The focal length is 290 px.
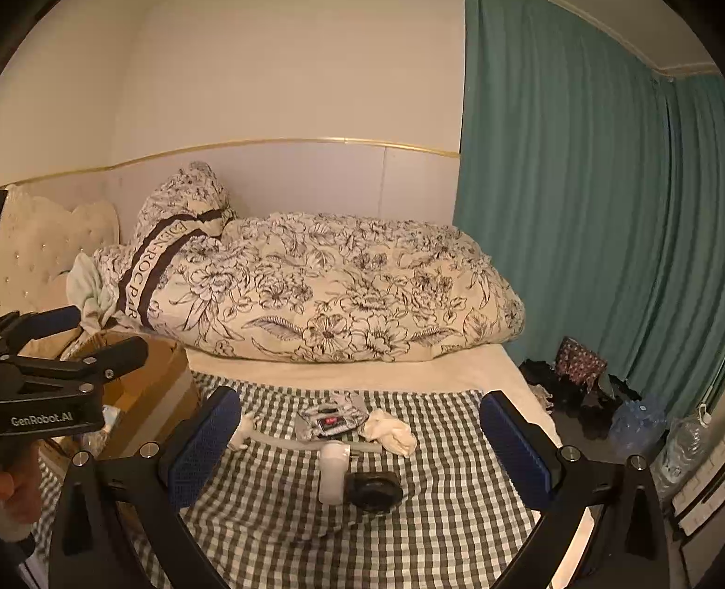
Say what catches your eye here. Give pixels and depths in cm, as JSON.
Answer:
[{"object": "crumpled white cloth", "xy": [389, 432], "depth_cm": 40.8}, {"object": "floral duvet", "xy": [314, 292], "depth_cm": 65.6}, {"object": "checked cloth", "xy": [314, 529], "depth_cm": 27.0}, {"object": "foil pouch", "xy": [328, 421], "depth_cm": 40.5}, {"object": "white bottle", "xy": [333, 474], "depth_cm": 34.1}]

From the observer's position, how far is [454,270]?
2.473 ft

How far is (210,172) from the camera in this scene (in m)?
1.039

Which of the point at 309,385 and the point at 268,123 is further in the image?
the point at 268,123

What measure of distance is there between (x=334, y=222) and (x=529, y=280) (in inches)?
43.98

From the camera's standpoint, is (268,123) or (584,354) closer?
(268,123)

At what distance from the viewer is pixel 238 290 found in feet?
2.009

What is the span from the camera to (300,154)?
1176 millimetres

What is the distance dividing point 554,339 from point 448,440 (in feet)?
5.126

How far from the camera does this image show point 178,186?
0.865m

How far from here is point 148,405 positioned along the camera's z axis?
0.272 metres

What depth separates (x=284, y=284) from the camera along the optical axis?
0.644 meters

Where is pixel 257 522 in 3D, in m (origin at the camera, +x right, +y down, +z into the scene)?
(-0.136, 0.291, 0.265)

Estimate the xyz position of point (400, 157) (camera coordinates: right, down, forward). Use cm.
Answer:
(16.5, -60.4, 116.4)

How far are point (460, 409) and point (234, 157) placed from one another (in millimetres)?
1383

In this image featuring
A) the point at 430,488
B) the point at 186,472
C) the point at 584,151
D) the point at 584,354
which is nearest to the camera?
the point at 186,472

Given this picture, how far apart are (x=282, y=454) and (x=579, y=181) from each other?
1736mm

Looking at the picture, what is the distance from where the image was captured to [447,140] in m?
1.118
